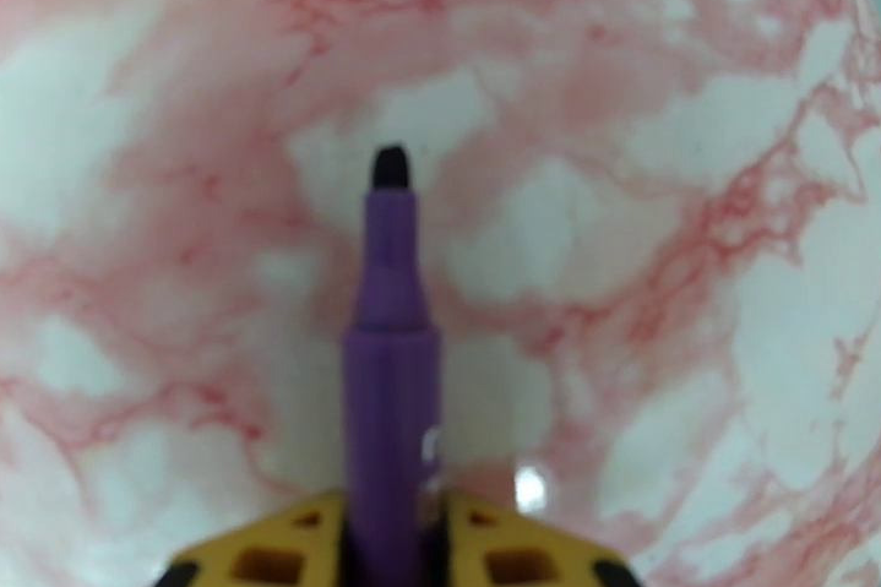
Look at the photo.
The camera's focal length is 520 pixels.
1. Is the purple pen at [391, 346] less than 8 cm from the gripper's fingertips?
yes
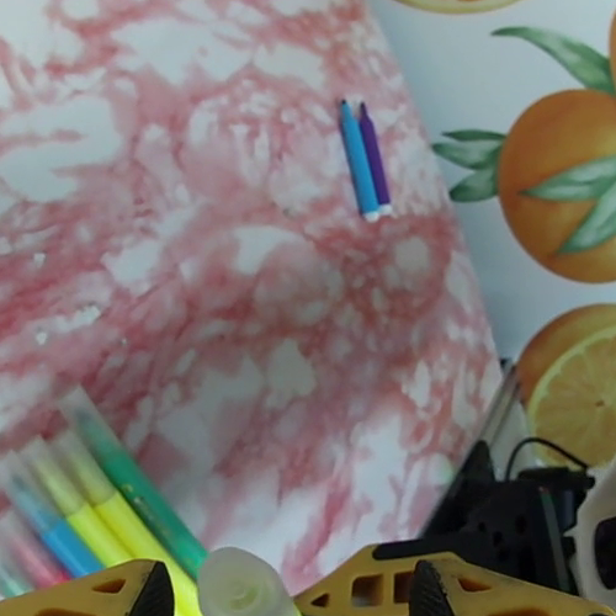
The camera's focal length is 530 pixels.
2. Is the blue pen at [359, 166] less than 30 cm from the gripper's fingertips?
no
